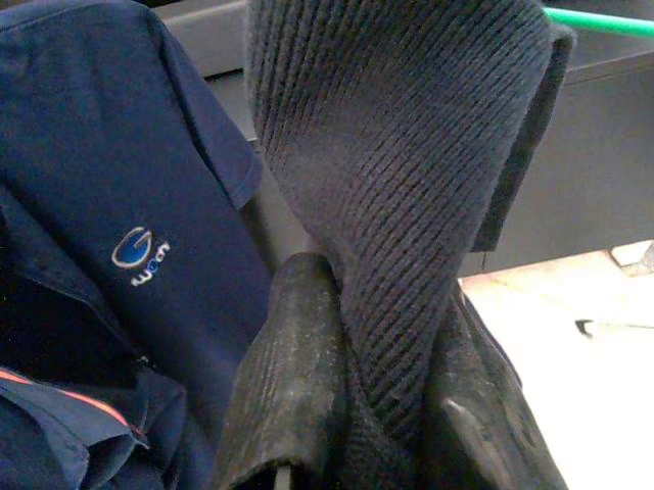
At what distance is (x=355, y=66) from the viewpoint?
0.07 meters

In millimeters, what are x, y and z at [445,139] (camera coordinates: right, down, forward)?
(16, -15, 60)

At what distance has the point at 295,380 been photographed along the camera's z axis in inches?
2.12

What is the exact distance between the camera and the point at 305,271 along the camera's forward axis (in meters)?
0.07

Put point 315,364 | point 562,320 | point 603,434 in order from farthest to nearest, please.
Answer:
point 562,320, point 603,434, point 315,364

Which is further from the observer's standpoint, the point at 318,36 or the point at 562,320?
the point at 562,320

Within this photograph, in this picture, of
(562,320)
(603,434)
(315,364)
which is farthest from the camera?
(562,320)

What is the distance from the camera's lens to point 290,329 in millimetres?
61

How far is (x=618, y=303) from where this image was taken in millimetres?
810

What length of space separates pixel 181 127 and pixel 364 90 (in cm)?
29.2

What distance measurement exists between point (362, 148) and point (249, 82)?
23 millimetres

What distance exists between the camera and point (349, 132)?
67mm

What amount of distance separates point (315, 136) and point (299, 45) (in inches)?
0.57

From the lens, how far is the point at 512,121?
0.06 meters

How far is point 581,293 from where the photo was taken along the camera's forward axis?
0.84 meters

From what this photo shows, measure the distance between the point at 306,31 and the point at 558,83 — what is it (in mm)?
46

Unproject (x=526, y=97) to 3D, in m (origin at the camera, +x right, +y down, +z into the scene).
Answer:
(0.029, -0.022, 0.060)

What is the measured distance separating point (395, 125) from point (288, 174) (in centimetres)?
2.3

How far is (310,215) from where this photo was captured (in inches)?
2.92

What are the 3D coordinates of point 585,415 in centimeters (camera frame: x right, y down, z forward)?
(43.5, 29.5, 70.7)

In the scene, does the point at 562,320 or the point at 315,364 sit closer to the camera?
the point at 315,364
